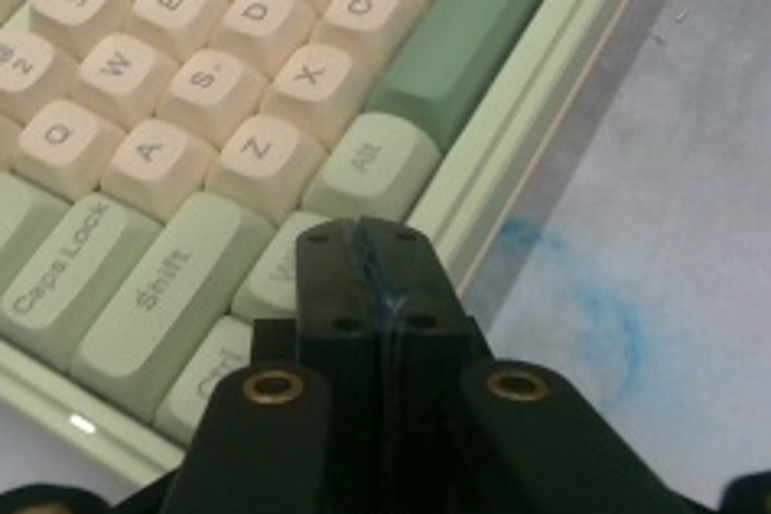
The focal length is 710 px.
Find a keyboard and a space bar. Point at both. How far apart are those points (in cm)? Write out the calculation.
Keyboard: pixel (118, 102), depth ≈ 13.9 cm
Space bar: pixel (450, 56), depth ≈ 13.2 cm
Difference across the image ≈ 6.4 cm
Depth difference = 13.9 − 13.2 = 0.7 cm
Total distance = √(difference across the image² + depth difference²) = √(6.4² + 0.7²) = 6.4 cm
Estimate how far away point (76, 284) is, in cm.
12.3
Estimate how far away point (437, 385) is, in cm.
8.5
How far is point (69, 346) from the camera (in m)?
0.12
